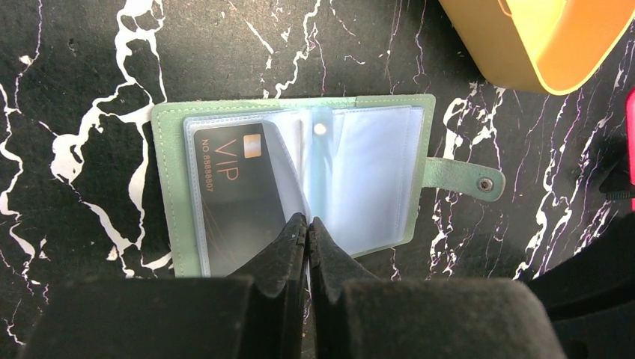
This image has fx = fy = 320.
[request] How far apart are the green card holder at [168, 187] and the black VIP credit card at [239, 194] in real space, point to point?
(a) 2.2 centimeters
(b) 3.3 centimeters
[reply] (b)
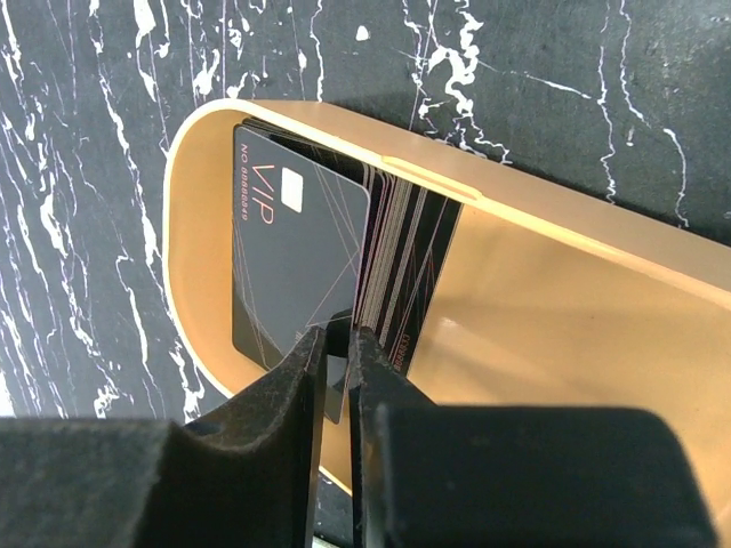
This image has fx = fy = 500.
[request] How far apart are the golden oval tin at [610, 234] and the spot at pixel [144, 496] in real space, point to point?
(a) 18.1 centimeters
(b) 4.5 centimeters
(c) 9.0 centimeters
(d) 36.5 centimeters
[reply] (c)
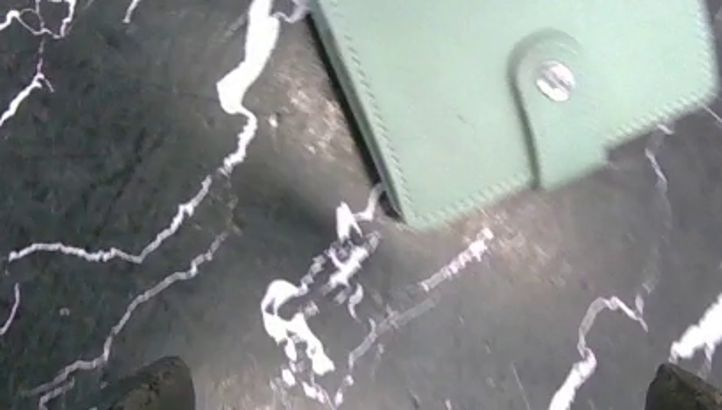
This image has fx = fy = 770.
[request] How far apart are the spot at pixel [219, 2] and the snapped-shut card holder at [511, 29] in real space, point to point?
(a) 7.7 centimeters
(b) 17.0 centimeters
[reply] (a)
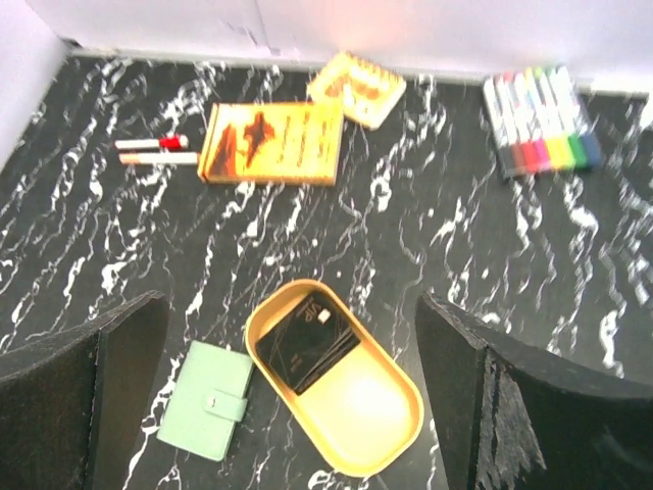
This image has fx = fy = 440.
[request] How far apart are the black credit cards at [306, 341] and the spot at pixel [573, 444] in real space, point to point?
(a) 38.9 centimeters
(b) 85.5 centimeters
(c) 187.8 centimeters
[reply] (a)
